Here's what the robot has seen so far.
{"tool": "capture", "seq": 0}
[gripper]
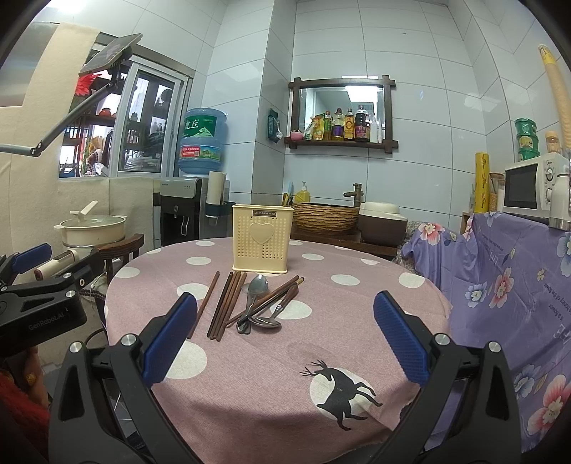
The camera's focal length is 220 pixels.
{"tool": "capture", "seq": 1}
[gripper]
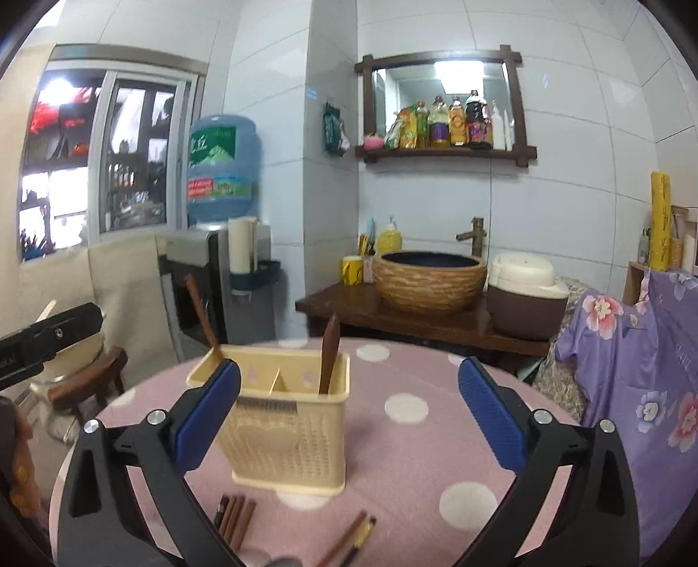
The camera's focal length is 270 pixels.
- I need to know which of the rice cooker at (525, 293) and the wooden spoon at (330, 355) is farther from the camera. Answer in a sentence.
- The rice cooker, it's more distant.
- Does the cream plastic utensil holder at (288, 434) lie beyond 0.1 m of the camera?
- Yes
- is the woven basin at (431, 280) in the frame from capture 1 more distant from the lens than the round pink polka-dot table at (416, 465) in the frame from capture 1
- Yes
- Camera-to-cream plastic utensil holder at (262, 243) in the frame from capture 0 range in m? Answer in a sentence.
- It's 0.51 m away.
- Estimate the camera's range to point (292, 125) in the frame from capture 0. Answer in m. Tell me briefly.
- Maybe 1.45 m.
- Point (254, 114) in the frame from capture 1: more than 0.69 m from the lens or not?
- Yes
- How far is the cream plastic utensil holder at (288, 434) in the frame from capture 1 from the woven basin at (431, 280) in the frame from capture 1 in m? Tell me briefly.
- Just about 0.58 m.
